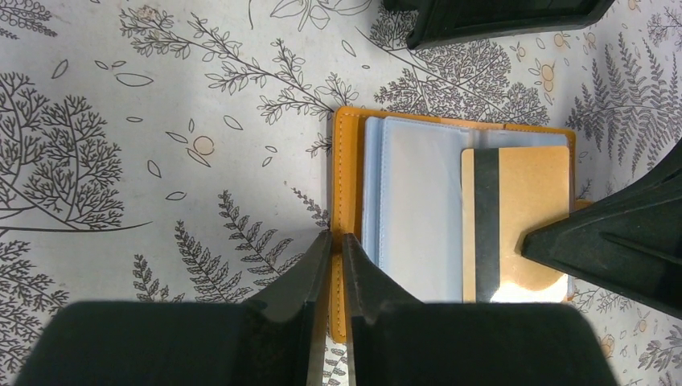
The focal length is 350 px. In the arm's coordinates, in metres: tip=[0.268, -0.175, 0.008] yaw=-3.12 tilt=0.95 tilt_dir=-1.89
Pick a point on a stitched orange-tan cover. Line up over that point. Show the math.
Stitched orange-tan cover: at (351, 117)
Going straight down, the gripper lands at: (336, 239)
Gap right in the picture ≈ 0.007 m
Gap up in the picture ≈ 0.055 m
Picture right, in the arm's axes = (cos(yaw), sin(yaw)) = (cos(-3.12), sin(-3.12)) = (-1.000, -0.022)
Picture up, in the arm's axes = (-sin(yaw), cos(yaw)) = (0.022, -1.000)
Move = gap right × picture right + gap up × picture up = 0.007 × (-1.000, -0.022) + 0.055 × (0.022, -1.000) = (-0.006, -0.055) m
Target = tip + move = (0.268, -0.175) + (-0.006, -0.055) = (0.262, -0.230) m
Distance to move = √((-0.006)² + (-0.055)²) = 0.055 m
Lined up before the move (within 0.02 m)? 0.055 ≥ 0.02, so no
